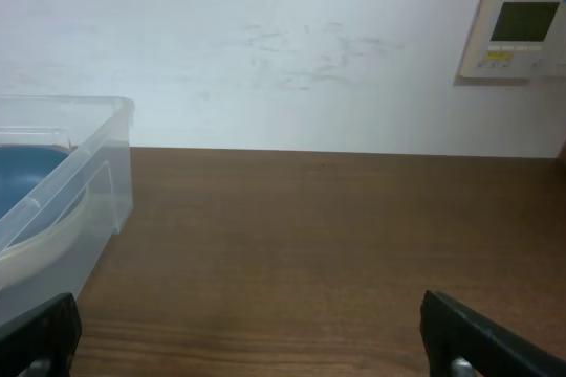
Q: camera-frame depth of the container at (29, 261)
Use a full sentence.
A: The scene depth at the container at (29, 261) is 23.7 cm.
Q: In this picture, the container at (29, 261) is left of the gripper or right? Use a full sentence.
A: Horizontally, the container at (29, 261) is offset from the gripper to the left.
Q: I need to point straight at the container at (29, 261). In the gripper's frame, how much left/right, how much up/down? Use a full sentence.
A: The sideways and vertical offset from the gripper's axis to the container at (29, 261) is 15.0 cm left and 7.4 cm down.
